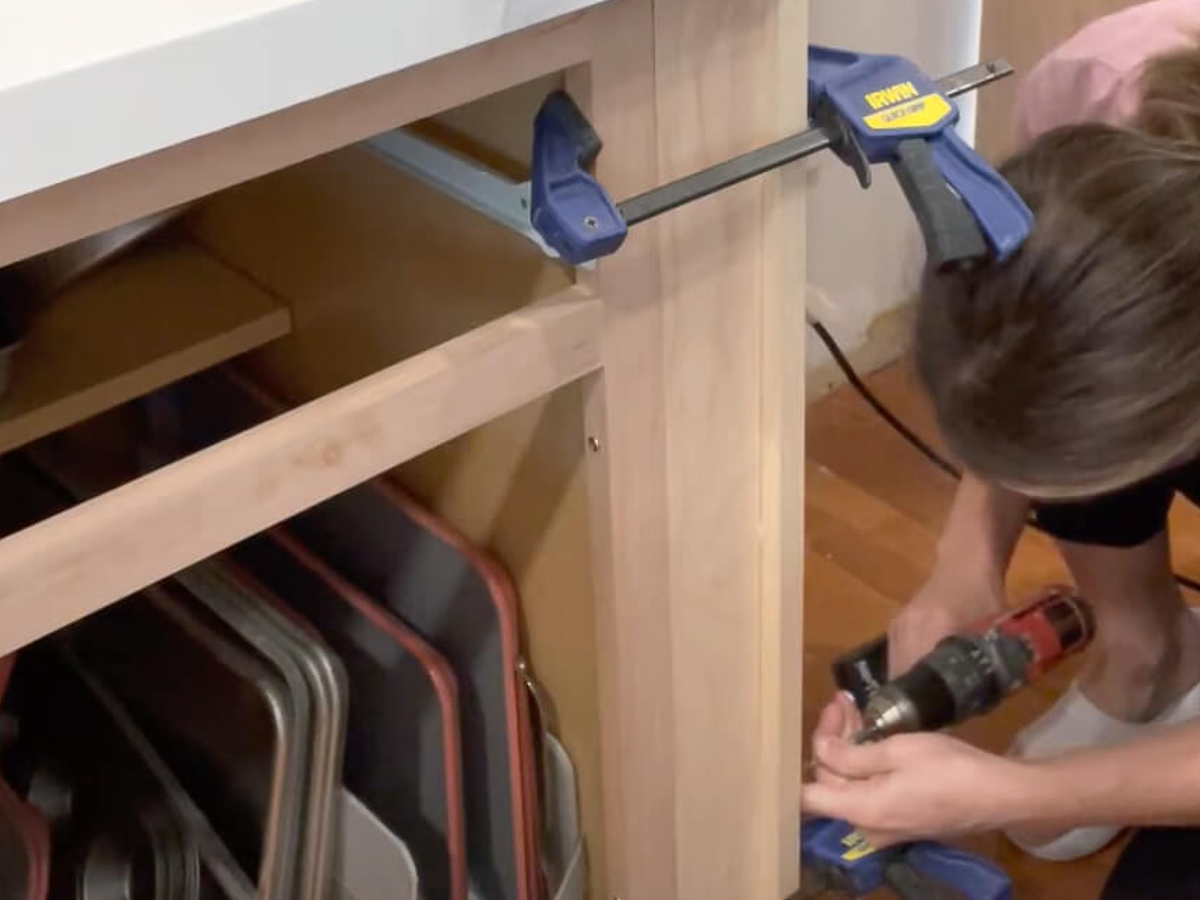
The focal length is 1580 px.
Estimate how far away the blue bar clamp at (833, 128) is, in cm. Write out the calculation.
Endpoints: (531, 156), (1009, 74)
Actual size ≈ 20.7 cm
Apparent size = √((1009 - 531)² + (156 - 74)²) = 485 px
Distance = focal length × actual size / apparent size = 1580 × 20.7 / 485 = 67.4 cm
